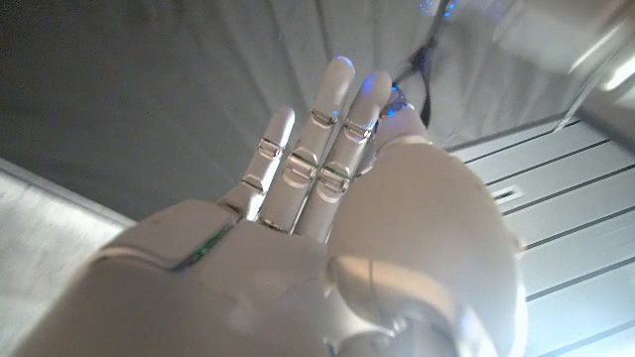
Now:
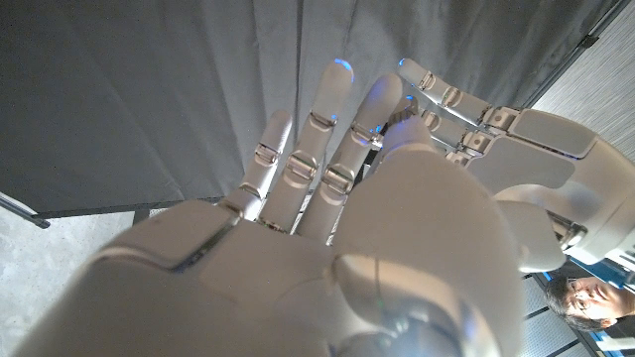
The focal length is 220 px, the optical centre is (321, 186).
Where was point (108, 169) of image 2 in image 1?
[195, 192]
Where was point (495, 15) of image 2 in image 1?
out of view
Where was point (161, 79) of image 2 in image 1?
[211, 103]
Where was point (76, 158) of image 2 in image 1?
[172, 188]
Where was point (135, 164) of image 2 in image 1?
[212, 183]
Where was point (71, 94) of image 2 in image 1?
[156, 137]
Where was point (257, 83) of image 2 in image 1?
[291, 77]
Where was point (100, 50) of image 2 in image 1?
[163, 93]
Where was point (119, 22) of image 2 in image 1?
[169, 63]
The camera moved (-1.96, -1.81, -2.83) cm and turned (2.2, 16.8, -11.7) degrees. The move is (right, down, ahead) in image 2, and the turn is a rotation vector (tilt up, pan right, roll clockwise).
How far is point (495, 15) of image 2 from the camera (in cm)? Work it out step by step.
Match in image 1: out of view, so can't triangulate
Depth by eye ≈ 49.9 cm
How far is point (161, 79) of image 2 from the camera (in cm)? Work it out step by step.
Match in image 1: (211, 103)
Lens distortion: small, but non-square pixels can throw off triangulation
Depth by eye ≈ 44.5 cm
